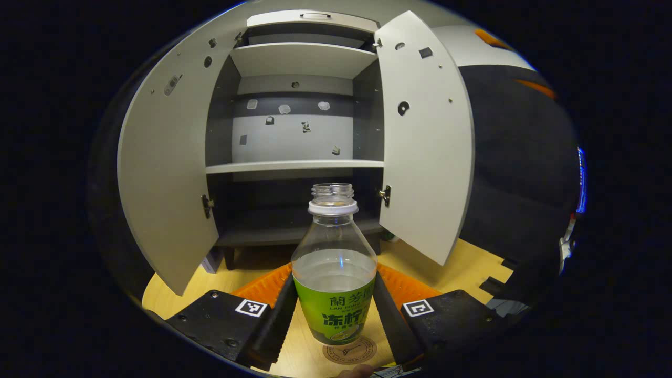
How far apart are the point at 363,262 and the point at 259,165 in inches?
12.44

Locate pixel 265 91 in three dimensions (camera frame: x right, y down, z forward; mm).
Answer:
(-273, -454, 514)

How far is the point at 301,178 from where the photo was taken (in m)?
0.628

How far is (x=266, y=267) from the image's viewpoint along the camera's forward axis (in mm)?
415

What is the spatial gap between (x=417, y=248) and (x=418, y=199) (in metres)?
0.119

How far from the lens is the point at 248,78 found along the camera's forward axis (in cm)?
47.0

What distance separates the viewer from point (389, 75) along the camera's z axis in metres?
0.333

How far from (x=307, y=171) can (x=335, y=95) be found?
0.393 m

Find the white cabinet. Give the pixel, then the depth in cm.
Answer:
(294,137), 60.0 cm

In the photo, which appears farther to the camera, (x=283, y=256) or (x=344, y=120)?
(x=344, y=120)

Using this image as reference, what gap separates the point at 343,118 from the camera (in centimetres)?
64.0

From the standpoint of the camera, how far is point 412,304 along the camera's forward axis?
0.209ft

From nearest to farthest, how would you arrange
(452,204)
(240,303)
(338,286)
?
(240,303) < (338,286) < (452,204)

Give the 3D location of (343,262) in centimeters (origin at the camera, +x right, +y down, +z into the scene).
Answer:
(0.6, 5.2, 10.0)

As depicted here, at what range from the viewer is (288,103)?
1.827 feet

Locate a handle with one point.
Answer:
(315, 16)

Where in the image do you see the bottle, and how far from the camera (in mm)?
(334, 272), 96 mm

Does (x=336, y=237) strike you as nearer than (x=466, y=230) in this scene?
Yes

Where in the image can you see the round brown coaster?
[350,350]

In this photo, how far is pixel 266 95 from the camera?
0.519m

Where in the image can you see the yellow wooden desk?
(472, 268)

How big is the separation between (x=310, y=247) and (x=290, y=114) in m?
0.620
